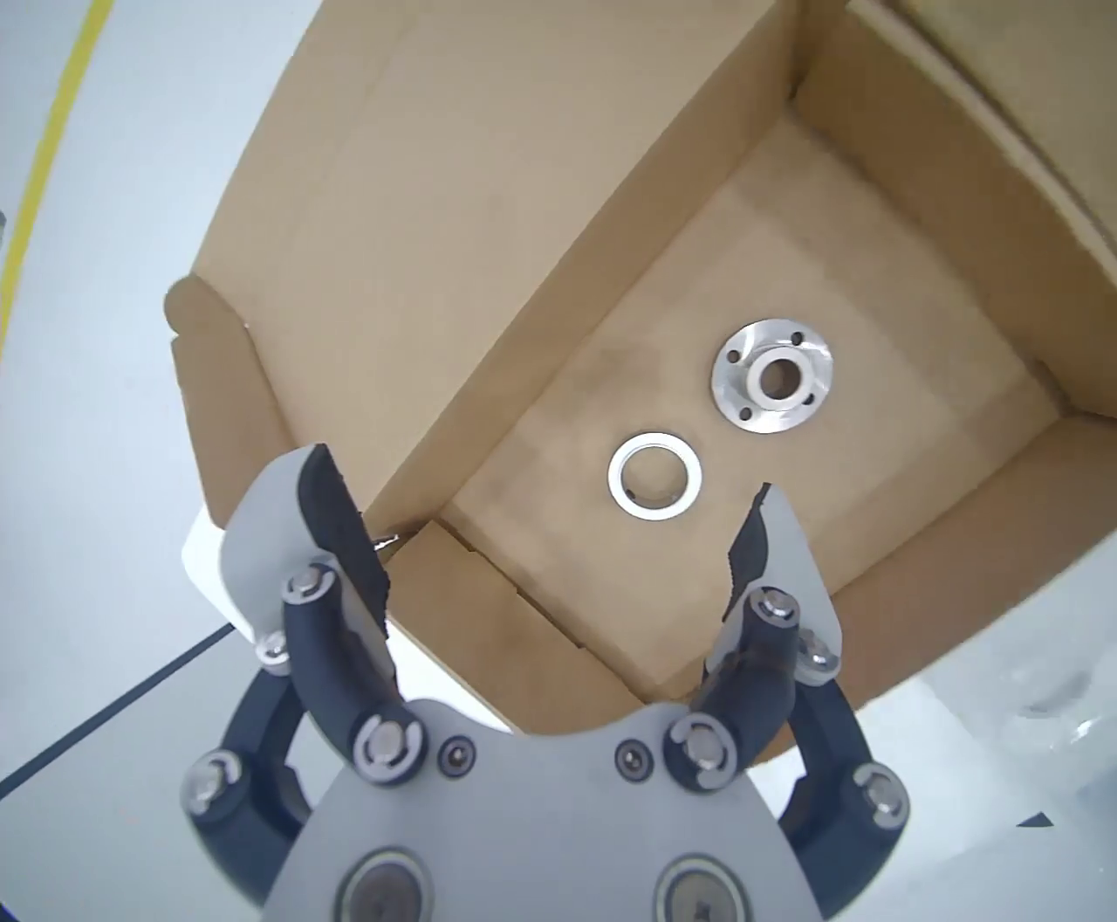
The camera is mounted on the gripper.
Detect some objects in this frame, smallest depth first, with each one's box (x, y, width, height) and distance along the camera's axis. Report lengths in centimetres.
- cardboard box: [166, 0, 951, 733]; 17.8 cm
- silver metal ring: [711, 319, 122, 114]; 21.0 cm
- silver metal ring: [607, 432, 95, 89]; 22.2 cm

